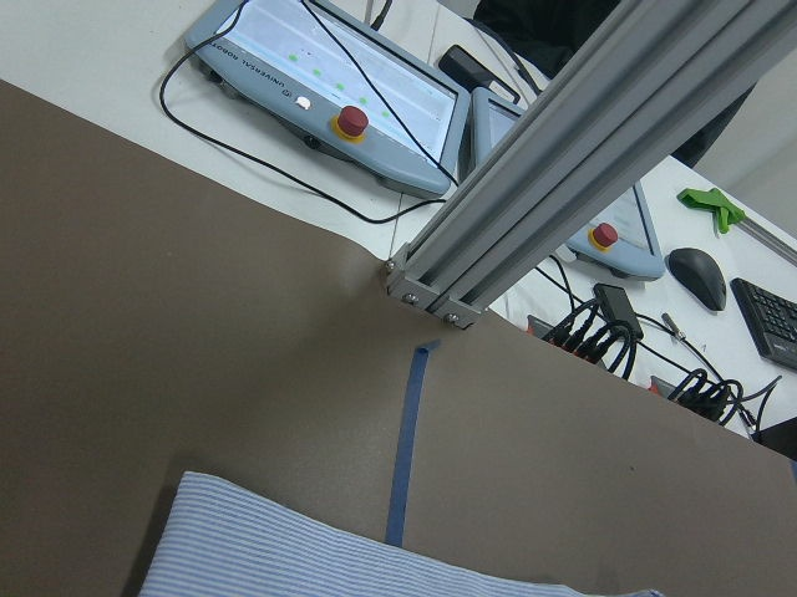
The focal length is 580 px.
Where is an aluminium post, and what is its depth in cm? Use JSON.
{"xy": [547, 163], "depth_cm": 29.5}
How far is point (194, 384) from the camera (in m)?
0.290
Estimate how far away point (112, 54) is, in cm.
52.2
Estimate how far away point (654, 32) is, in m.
0.245
